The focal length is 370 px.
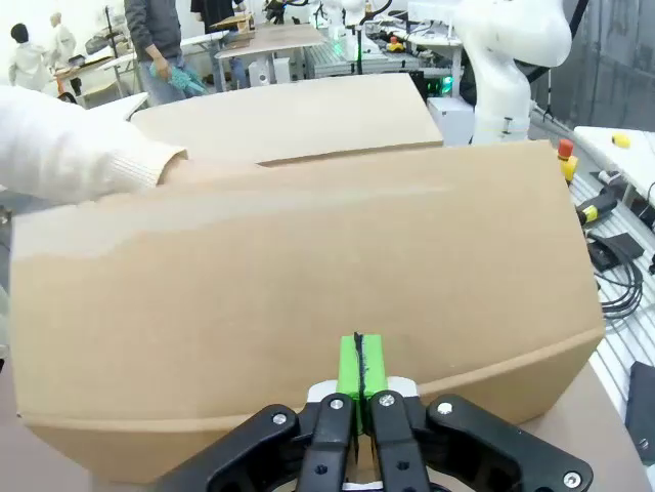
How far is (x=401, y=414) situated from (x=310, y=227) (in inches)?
4.03

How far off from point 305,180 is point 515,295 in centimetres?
12.1

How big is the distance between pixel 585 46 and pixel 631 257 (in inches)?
117.38

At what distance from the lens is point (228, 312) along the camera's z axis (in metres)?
0.166

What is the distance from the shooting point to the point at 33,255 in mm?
171

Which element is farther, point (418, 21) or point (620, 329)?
point (418, 21)

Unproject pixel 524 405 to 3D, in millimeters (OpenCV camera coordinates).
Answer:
(132, 102, 206)

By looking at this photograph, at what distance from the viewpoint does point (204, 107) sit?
1.249 feet

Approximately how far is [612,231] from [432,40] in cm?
167.7

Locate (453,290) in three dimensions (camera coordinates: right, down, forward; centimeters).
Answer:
(6.2, 1.9, 17.1)

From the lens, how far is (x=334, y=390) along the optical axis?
114mm

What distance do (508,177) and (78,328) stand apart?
24.5cm

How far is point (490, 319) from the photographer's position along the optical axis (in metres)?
0.168

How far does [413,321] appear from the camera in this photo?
16.7 cm

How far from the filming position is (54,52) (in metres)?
2.804

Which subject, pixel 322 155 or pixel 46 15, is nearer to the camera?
pixel 322 155

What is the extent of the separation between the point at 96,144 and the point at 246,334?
230mm

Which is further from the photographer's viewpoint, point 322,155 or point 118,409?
point 322,155

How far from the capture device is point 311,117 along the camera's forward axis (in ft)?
1.219

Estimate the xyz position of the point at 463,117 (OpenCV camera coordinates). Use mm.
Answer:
(733, -702, 1787)

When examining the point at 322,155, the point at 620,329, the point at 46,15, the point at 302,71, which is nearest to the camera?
the point at 322,155

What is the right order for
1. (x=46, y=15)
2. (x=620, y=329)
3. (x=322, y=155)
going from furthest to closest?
(x=46, y=15) > (x=620, y=329) > (x=322, y=155)

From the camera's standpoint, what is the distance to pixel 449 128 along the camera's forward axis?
1.820 m
